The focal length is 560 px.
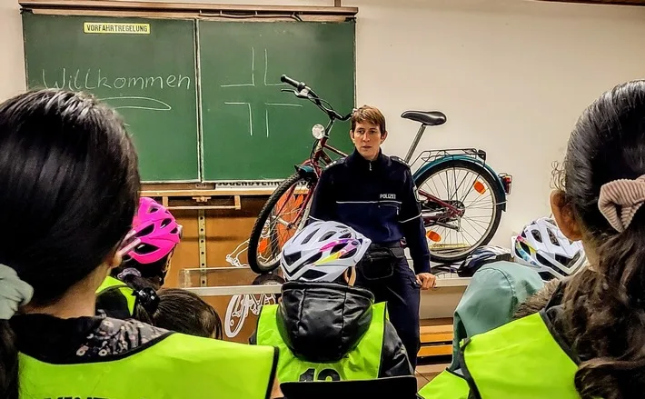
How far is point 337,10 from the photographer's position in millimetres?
3902

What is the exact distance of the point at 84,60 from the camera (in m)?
3.71

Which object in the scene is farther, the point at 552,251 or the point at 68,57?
the point at 68,57

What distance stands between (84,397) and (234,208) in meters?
3.17

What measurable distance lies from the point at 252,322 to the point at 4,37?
8.19ft

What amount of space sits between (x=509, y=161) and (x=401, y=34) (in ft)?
4.13

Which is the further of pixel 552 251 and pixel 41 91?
pixel 552 251

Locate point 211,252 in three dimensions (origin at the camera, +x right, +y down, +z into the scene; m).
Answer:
(-0.77, 0.37, 3.89)

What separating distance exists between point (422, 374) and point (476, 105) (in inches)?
79.0

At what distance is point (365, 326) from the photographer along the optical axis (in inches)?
54.9

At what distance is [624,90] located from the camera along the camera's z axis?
2.56 feet

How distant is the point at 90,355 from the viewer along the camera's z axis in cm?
71

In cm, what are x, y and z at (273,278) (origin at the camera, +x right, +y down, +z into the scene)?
(-27, 44, 314)

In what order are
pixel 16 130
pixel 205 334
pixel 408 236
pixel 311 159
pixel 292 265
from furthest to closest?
pixel 311 159
pixel 408 236
pixel 292 265
pixel 205 334
pixel 16 130

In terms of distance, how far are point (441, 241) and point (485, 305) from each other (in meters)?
3.12

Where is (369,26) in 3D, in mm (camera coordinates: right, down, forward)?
(336, -1241, 4039)

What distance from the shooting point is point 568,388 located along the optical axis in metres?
0.72

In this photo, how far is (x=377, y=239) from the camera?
8.62 feet

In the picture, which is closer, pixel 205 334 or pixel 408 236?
pixel 205 334

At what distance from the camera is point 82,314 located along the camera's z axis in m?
0.75

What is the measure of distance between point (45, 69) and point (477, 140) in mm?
3053

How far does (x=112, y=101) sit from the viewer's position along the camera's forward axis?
3748 millimetres

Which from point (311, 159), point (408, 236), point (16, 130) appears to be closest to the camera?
point (16, 130)
